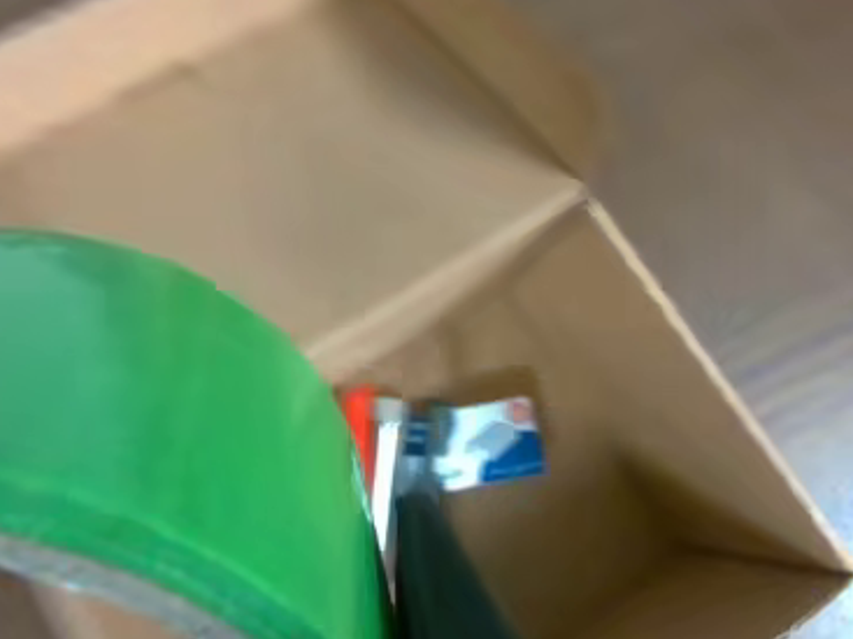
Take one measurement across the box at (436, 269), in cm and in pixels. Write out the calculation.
Physical size ≈ 28.0 cm
Edges: (25, 24), (801, 488)
Size in the image = √((801 - 25)² + (488 - 24)²) = 904 px
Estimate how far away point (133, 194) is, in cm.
25.2
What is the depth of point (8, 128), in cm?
26.1
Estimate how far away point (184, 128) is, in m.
0.264
